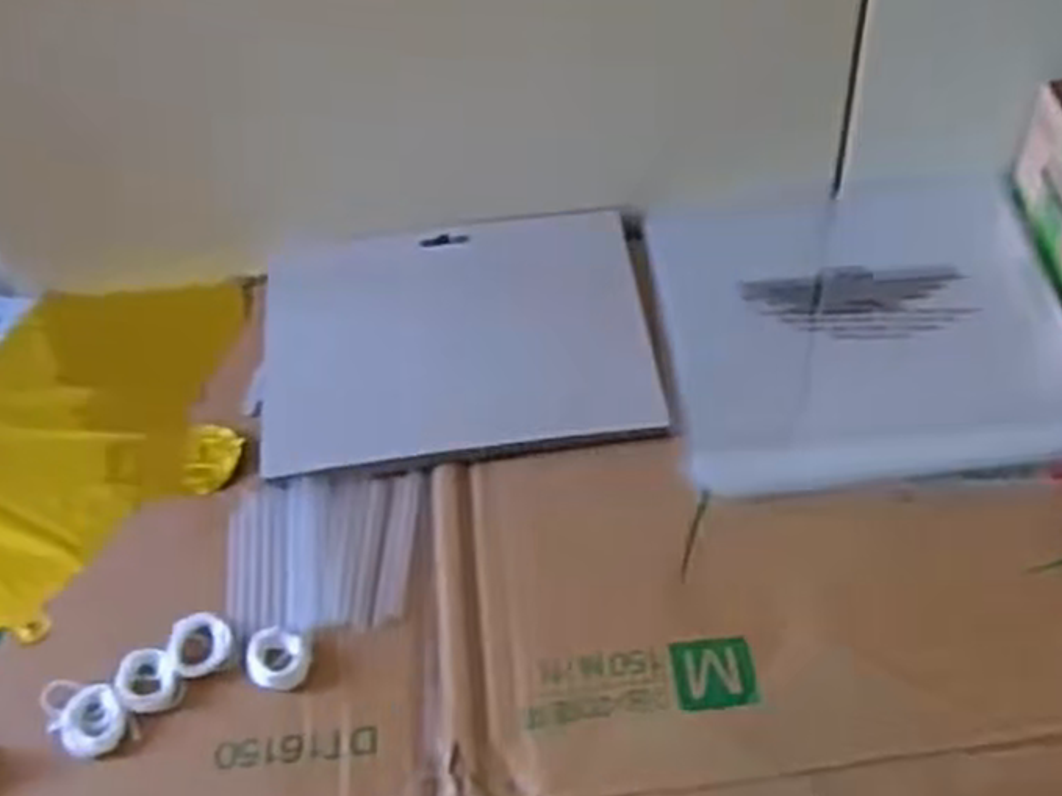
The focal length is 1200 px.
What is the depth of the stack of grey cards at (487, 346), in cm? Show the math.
Edges: (258, 369), (647, 322)
True span ≈ 19.7 cm
Apparent span = √((647 - 258)² + (369 - 322)²) = 392 px
Depth = focal length · true span / apparent span = 1200 · 19.7 / 392 = 60.3 cm
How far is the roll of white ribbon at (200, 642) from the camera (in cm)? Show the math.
Edges: (166, 646), (235, 646)
True span ≈ 2.9 cm
Apparent span = 235 - 166 = 69 px
Depth = focal length · true span / apparent span = 1200 · 2.9 / 69 = 50.4 cm
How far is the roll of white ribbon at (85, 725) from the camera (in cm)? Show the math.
Edges: (46, 721), (130, 721)
True span ≈ 3.4 cm
Apparent span = 130 - 46 = 84 px
Depth = focal length · true span / apparent span = 1200 · 3.4 / 84 = 48.6 cm
